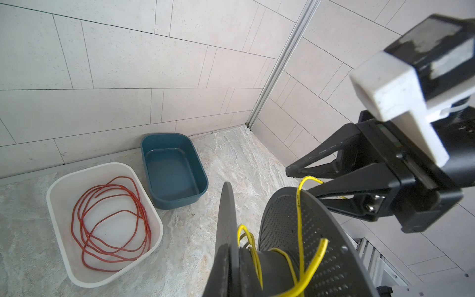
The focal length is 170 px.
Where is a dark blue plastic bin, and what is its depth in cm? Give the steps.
Location: (177, 180)
Edge pixels: (146, 175), (200, 162)
Apparent size = sqrt((200 - 146)^2 + (175 - 162)^2) = 56 px
Physical size ≈ 16.9 cm
Depth = focal length * physical size / apparent size = 170 * 16.9 / 56 = 51.3 cm
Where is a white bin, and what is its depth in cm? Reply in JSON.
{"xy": [68, 188], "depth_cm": 38.3}
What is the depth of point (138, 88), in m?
0.460
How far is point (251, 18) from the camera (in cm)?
52.7
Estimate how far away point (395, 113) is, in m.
0.100
